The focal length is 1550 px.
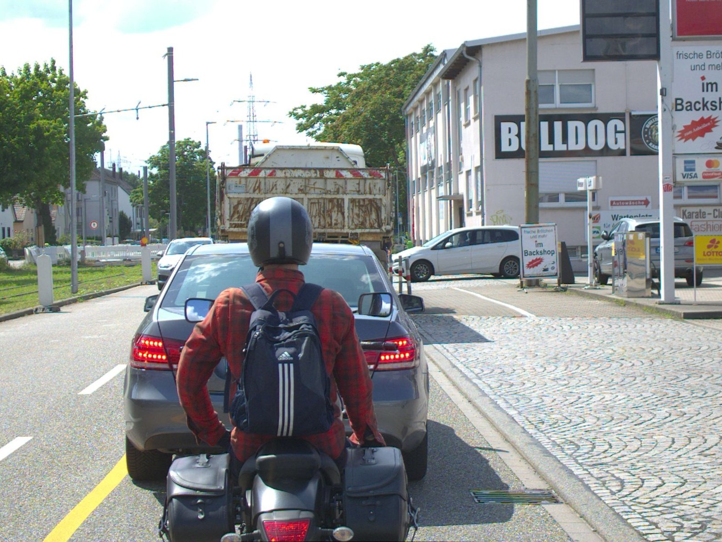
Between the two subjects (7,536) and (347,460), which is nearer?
(347,460)

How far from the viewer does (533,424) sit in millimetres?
12188

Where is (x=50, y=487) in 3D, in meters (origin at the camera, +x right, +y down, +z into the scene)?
(-1.90, 1.32, 9.45)

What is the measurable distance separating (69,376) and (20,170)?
194 feet

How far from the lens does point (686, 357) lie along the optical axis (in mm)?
17427

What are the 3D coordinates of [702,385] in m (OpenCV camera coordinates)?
(3.17, 1.06, 14.40)

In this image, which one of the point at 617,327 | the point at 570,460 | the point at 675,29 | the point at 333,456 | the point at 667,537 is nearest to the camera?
the point at 333,456

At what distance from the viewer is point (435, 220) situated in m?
77.2

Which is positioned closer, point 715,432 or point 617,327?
point 715,432

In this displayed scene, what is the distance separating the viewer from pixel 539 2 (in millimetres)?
37232

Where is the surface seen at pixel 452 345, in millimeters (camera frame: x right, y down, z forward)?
(1219, 981, 20619)

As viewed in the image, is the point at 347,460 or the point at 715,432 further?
the point at 715,432

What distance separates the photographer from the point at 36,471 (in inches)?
399

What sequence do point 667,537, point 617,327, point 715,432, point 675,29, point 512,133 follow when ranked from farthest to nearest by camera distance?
1. point 512,133
2. point 675,29
3. point 617,327
4. point 715,432
5. point 667,537

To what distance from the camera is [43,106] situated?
7359cm

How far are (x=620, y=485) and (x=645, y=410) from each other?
3.38 meters

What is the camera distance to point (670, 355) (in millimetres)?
17670

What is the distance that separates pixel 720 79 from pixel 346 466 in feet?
72.3

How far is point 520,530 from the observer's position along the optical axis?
817cm

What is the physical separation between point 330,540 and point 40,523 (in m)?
3.12

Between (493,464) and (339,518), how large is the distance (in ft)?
18.1

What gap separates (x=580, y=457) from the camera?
34.3 feet

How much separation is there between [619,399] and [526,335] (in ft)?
27.1
